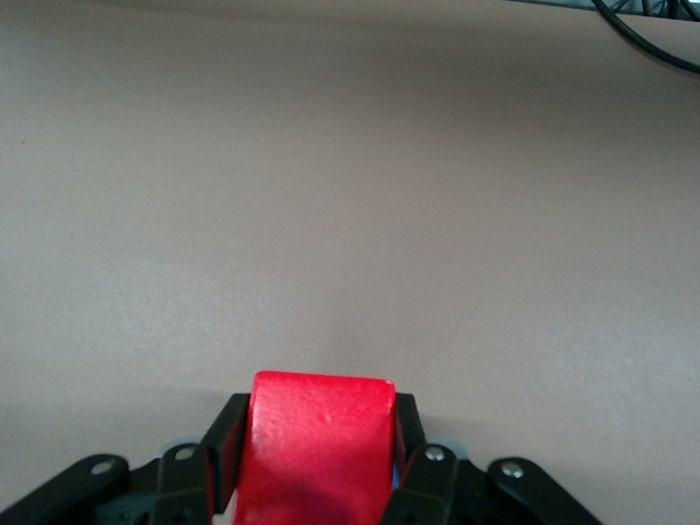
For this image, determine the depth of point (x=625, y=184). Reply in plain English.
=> The estimated depth of point (x=625, y=184) from the camera is 27.9 cm.
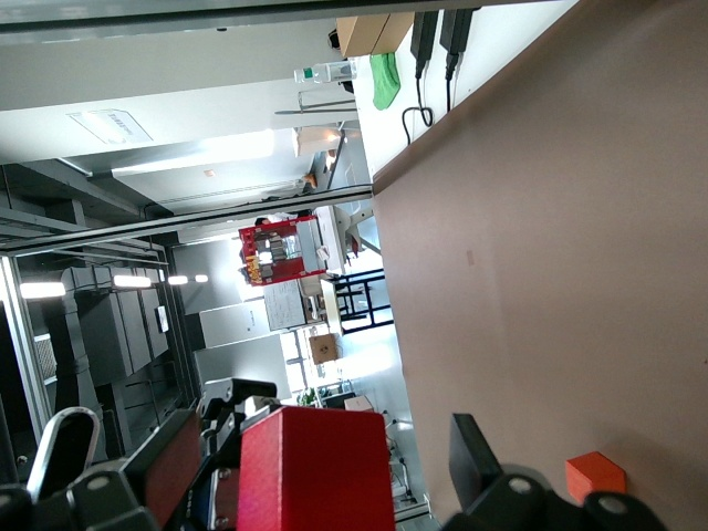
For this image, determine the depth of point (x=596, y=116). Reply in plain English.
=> The estimated depth of point (x=596, y=116) from the camera is 47.7 cm.
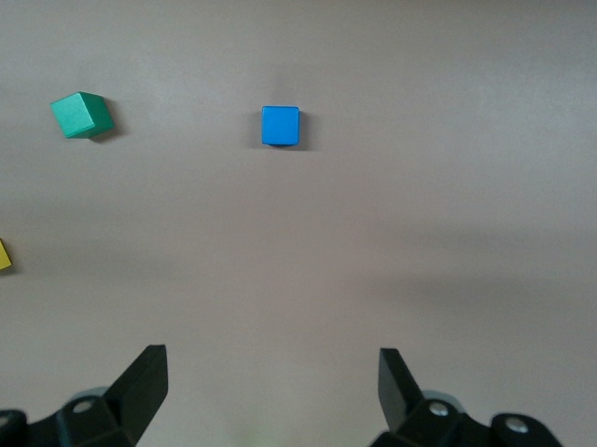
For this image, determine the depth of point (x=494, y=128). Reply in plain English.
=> The estimated depth of point (x=494, y=128) from the camera is 51.7 cm.
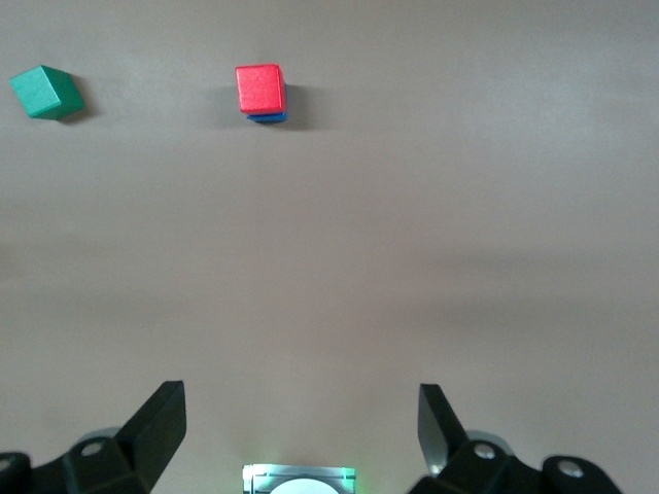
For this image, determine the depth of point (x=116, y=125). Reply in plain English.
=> The estimated depth of point (x=116, y=125) from the camera is 55.4 cm.
